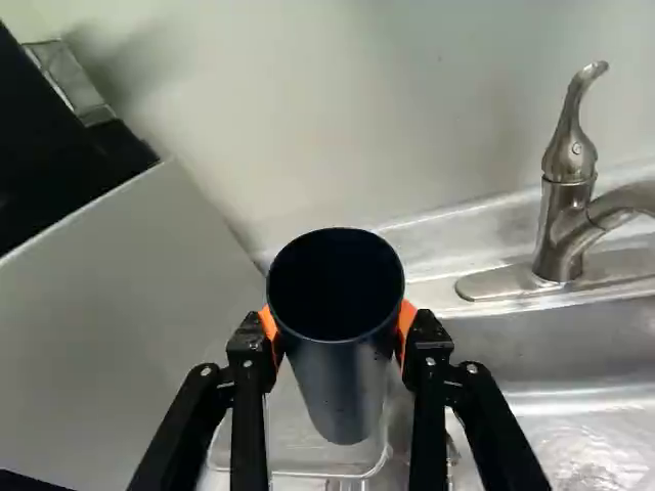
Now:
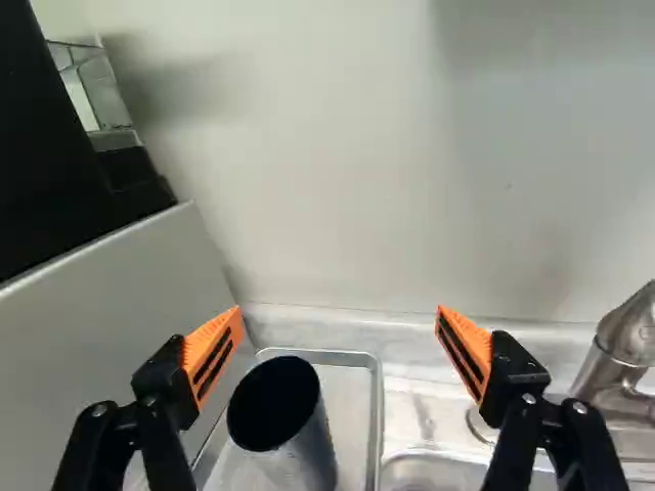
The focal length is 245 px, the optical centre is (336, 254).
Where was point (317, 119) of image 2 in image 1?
[255, 49]
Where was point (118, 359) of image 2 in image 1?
[152, 282]
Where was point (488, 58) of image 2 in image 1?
out of view
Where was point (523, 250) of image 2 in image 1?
[474, 121]
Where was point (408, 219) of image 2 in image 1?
[363, 123]
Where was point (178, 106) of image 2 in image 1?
[139, 80]
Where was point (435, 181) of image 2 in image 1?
[375, 76]
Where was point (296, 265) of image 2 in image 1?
[283, 201]
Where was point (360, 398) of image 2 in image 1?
hidden
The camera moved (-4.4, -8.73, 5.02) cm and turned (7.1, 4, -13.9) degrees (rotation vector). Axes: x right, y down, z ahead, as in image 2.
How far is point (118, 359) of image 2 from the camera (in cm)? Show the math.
Same point in image 1: (152, 282)
Lens distortion: small
Corrected for the turn = (152, 282) rotated by (-7.1, -4, 13.9) degrees = (116, 265)
Disparity in y = 265 - 359 = -94 px
Pixels from centre = 265 - 254 = 11 px
Depth = (focal length · move down - pixels from centre · move ahead) / disparity = (245 · (-8.73) - 11 · 5.02) / (-94) = (-2138.85 - 55.22) / (-94) = -2194.07 / (-94) = 23.3 cm
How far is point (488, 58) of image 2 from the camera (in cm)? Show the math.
Same point in image 1: out of view, so can't triangulate
Depth by eye ≈ 23.4 cm
